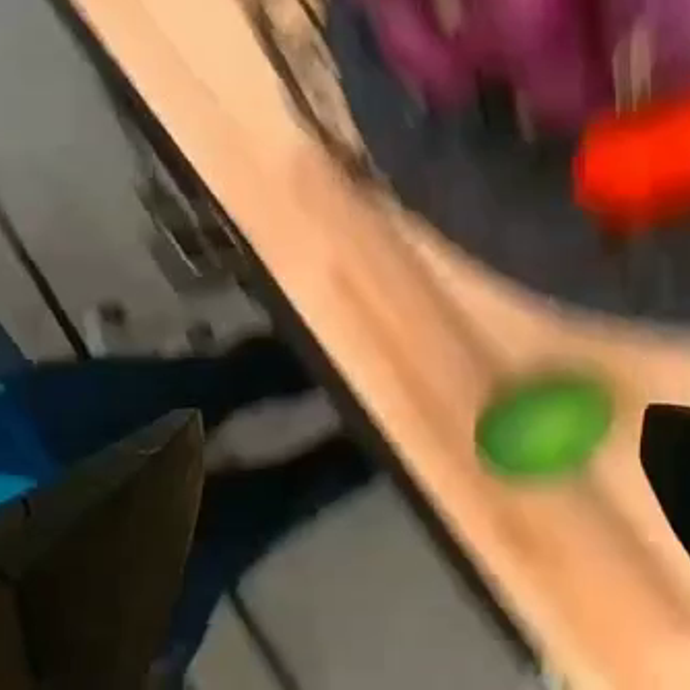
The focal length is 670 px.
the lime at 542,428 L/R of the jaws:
Right.
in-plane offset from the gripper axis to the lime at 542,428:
70 millimeters to the right; 99 millimeters down.
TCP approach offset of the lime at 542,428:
172 millimeters.
